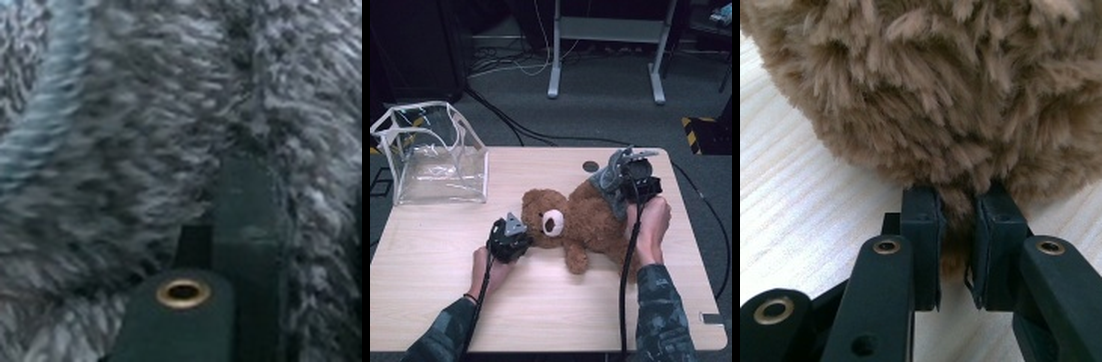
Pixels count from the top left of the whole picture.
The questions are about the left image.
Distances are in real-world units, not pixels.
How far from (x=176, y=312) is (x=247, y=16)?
0.057 meters

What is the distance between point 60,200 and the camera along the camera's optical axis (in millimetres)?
100

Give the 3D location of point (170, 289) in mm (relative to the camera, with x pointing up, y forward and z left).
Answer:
(-12, 73, 1)

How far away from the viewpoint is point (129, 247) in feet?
0.348

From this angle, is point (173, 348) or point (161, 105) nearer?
point (173, 348)

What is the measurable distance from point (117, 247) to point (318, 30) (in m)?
0.047

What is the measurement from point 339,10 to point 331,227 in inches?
1.42

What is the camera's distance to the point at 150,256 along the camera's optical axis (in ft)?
0.351

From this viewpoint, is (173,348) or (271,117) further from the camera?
(271,117)

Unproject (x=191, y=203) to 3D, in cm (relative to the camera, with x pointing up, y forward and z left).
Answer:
(-0.4, 10.5, -0.2)

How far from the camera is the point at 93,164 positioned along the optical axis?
0.324 feet

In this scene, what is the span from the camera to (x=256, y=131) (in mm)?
100

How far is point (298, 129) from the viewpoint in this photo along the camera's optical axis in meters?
0.094

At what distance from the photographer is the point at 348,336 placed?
8.6cm

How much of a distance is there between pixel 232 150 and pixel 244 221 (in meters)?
0.027

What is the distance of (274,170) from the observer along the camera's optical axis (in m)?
0.095

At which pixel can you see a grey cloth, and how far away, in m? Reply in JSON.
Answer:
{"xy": [280, 16], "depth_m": 0.102}
